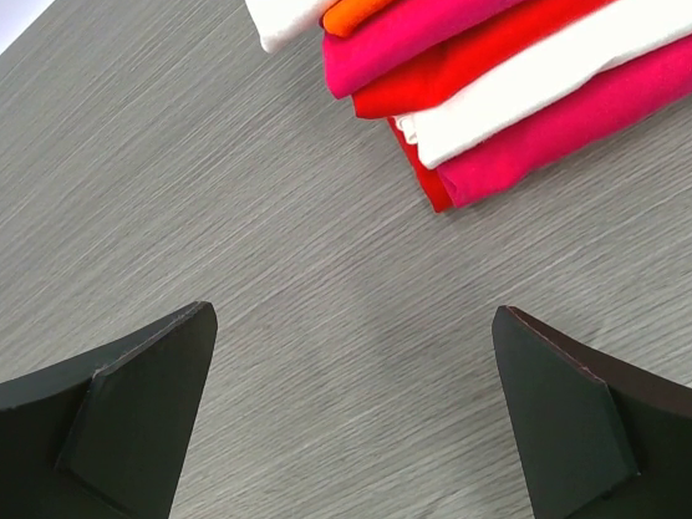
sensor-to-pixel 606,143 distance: 22 centimetres.
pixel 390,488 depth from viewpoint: 22 centimetres.
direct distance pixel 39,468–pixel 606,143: 24 centimetres.
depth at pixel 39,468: 7 centimetres.
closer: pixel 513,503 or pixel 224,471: Pixel 513,503.
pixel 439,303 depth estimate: 24 centimetres.
